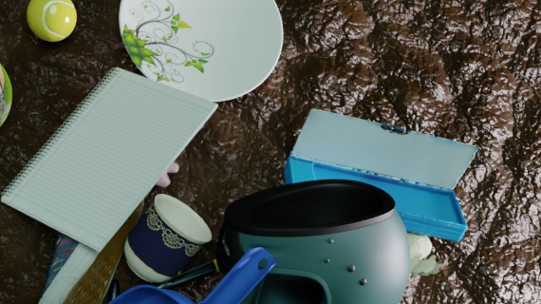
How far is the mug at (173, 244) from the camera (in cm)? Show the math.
Opposite edges: (190, 207), (139, 278)
Physical span ≈ 10.9 cm
Apparent span = sqrt((190 - 139)^2 + (278 - 207)^2) = 87 px
Focal length ≈ 870 px
Distance from the camera = focal length * physical span / apparent span = 870 * 10.9 / 87 = 109.0 cm
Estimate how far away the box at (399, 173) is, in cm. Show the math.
Opposite edges: (284, 172), (464, 215)
Physical span ≈ 24.4 cm
Apparent span = sqrt((464 - 284)^2 + (215 - 172)^2) = 185 px
Distance from the camera = focal length * physical span / apparent span = 870 * 24.4 / 185 = 114.7 cm
